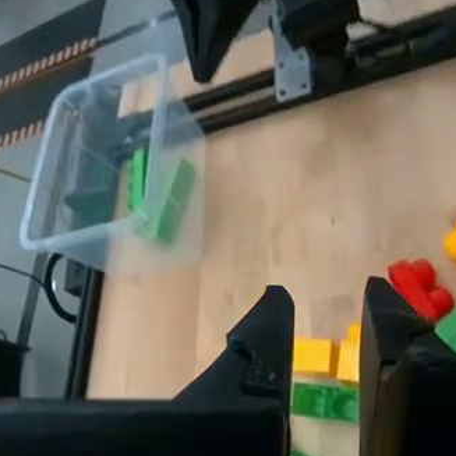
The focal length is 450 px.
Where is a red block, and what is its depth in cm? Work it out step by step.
Location: (413, 275)
Endpoints: (400, 262), (446, 313)
Span in pixels = sqrt((446 - 400)^2 + (313 - 262)^2) = 69 px
Real span: about 6.2 cm
Depth = focal length * real span / span in pixels = 450 * 6.2 / 69 = 40.4 cm
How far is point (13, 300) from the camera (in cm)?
196.7
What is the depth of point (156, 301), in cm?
58.9
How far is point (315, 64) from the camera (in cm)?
59.3
